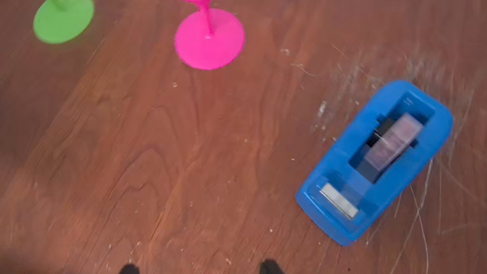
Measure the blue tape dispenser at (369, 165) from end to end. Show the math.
True size ≈ 12.1 cm
Endpoints: (318, 226), (429, 96)
Size in the image = √((429 − 318)² + (226 − 96)²) = 171 px
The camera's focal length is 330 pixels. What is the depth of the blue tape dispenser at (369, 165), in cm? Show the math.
Depth = focal length × true size ÷ size in the image = 330 × 12.1 ÷ 171 = 23.4 cm
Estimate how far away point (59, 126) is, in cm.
32.7
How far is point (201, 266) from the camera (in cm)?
25.4
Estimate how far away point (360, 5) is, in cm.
34.0
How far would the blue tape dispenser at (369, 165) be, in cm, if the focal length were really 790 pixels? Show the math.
Depth = focal length × true size ÷ size in the image = 790 × 12.1 ÷ 171 = 55.9 cm
